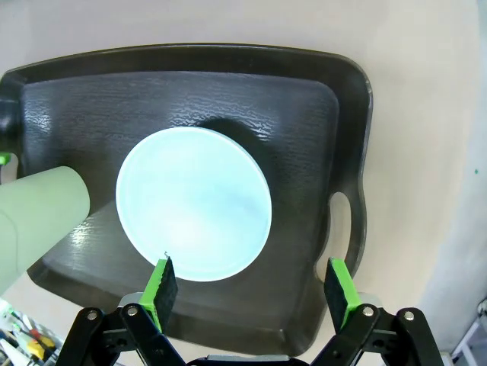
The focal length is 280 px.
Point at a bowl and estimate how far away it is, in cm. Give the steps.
Position in the image: (193, 201)
Endpoints: (121, 165), (266, 240)
Span in pixels = sqrt((266 - 121)^2 + (240 - 165)^2) = 163 px
Real span: about 11.1 cm
Distance from the camera = focal length * real span / span in pixels = 280 * 11.1 / 163 = 19.1 cm
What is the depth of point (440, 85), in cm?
18.3
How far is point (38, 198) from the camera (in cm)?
18.6
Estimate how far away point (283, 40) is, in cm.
19.3
